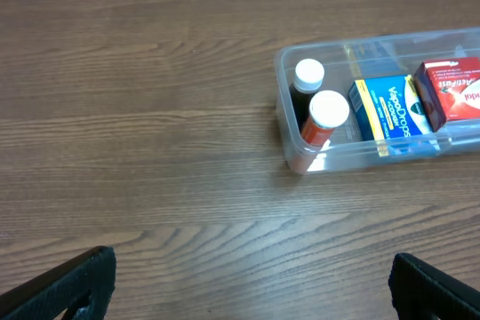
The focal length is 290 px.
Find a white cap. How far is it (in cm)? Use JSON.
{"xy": [308, 72], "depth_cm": 29.0}
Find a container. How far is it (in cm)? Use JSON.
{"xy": [356, 59], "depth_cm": 35.3}
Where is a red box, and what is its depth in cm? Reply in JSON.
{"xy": [459, 97], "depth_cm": 33.8}
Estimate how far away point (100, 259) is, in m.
0.086
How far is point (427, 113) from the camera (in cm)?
36.6
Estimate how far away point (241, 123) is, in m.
0.397
